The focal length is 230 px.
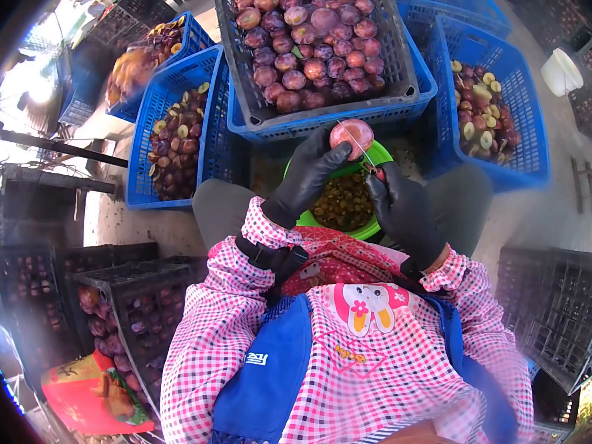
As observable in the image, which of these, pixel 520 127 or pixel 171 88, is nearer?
pixel 520 127

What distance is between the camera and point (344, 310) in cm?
27.6

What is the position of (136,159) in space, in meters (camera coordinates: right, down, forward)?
(-0.587, -0.227, 0.657)

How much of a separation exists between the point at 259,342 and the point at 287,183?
20.4 centimetres

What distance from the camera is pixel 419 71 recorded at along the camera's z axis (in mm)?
414

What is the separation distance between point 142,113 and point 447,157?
100.9 centimetres

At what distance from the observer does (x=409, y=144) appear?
680 millimetres

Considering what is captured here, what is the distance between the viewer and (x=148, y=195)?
723mm

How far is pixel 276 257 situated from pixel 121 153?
1356 mm

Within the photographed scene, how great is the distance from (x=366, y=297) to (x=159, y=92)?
99.2cm

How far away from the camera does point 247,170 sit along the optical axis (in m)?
0.80

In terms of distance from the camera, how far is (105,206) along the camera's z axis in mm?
1072

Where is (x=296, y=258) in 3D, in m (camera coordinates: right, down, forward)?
(0.001, 0.057, 0.349)

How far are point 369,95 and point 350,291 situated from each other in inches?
18.34

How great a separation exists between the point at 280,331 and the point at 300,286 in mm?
157

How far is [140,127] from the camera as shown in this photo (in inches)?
25.33

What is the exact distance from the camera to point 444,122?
459 mm

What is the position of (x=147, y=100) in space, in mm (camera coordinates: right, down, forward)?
(-583, -465, 643)

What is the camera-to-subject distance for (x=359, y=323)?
25.6 cm
